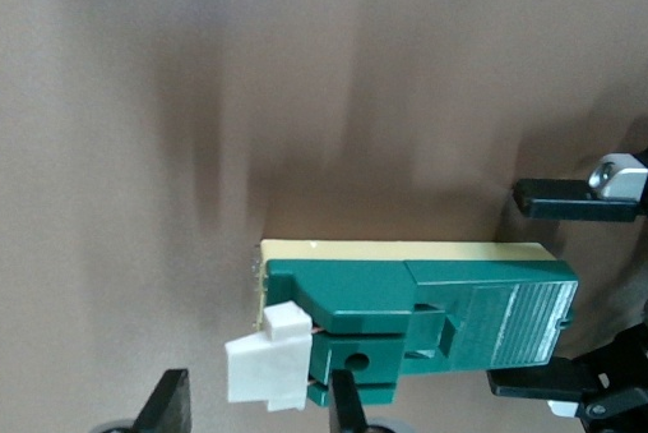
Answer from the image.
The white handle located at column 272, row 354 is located 2.1 centimeters from the end effector's fingertips.
